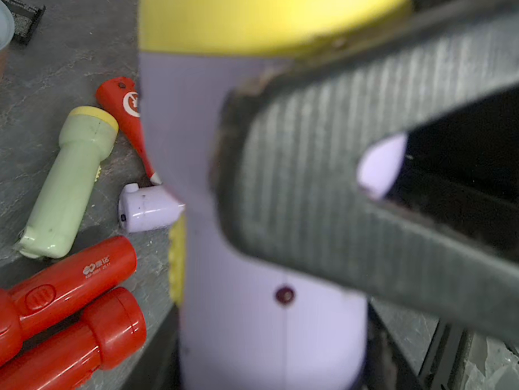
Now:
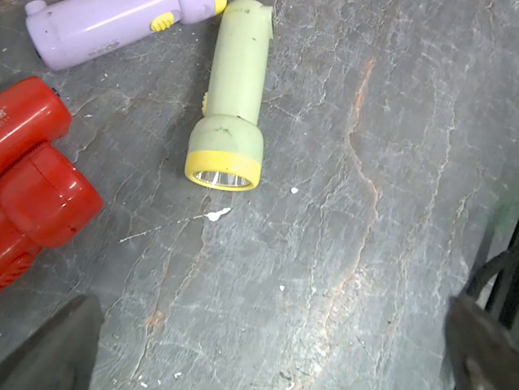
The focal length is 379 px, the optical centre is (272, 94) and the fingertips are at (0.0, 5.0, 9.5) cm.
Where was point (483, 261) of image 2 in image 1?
out of view
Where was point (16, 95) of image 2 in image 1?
[114, 247]
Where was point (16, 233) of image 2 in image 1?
[95, 349]
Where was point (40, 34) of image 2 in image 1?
[134, 208]
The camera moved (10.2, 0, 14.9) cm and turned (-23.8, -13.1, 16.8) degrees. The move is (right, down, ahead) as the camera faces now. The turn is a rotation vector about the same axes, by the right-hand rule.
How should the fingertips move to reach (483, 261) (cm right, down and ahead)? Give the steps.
Same point in image 1: out of view, so can't triangulate
Estimated depth: about 28.7 cm
Right of the camera: about 16.0 cm
Down from the camera: about 11.9 cm
From the fingertips = (right, down, depth) - fingertips = (16.0, 11.9, 28.7) - (0.0, 5.0, 9.5) = (16.0, 6.9, 19.2) cm
Between the fingers? no
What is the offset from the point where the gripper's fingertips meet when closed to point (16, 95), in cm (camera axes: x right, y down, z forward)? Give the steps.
Same point in image 1: (114, 247)
Lens distortion: small
Corrected for the turn = (114, 247) rotated by (23.8, 13.1, -16.8) degrees = (239, 101)
Shift in x = 239 - 16 = 223 px
Pixels from centre = 239 - 272 = -33 px
Depth = (focal length * move right - pixels from centre * move ahead) / shift = (379 * 10.2 - (-33) * 14.9) / 223 = (3865.8 - (-491.7)) / 223 = 4357.5 / 223 = 19.5 cm
Right of the camera = (x - centre x) * depth / focal length = (16 - 272) * 19.5 / 379 = -13.2 cm
Down from the camera = (y - centre y) * depth / focal length = (95 - 94) * 19.5 / 379 = 0.1 cm
From the fingertips = (right, down, depth) - fingertips = (-13.2, 0.1, 19.5) - (0.0, 5.0, 9.5) = (-13.2, -4.9, 10.0) cm
Between the fingers? no
